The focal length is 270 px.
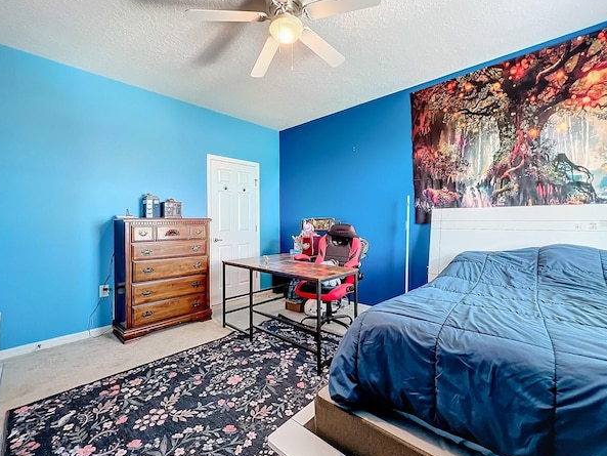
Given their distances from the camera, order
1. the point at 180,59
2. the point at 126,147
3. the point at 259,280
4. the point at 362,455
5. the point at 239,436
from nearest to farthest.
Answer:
the point at 362,455 < the point at 239,436 < the point at 180,59 < the point at 126,147 < the point at 259,280

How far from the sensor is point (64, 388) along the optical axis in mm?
2020

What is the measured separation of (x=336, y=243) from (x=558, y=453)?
254cm

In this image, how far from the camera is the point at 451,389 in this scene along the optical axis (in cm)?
100

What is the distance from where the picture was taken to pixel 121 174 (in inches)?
123

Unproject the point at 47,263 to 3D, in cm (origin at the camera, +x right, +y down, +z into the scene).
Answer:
(-244, 34, 270)

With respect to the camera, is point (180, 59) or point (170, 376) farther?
point (180, 59)

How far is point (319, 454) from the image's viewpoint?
1210mm

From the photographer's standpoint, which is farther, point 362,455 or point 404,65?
point 404,65

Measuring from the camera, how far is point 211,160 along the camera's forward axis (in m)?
3.86

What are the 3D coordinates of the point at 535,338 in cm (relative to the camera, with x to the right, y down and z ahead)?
(87, 41, 100)

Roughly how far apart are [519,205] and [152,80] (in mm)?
3970

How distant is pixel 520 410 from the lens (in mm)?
857

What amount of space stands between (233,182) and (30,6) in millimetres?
2507

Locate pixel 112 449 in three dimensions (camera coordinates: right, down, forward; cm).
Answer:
(-101, 116, 150)

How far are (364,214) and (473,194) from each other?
130 centimetres

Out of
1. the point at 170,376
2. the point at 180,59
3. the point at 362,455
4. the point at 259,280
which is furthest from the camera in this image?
the point at 259,280

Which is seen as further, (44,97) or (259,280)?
(259,280)

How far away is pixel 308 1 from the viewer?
6.41 feet

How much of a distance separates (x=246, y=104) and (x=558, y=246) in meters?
3.62

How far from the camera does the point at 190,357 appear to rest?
8.00 feet

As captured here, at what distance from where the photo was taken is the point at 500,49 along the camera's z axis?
244 cm

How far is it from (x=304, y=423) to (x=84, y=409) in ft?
4.76
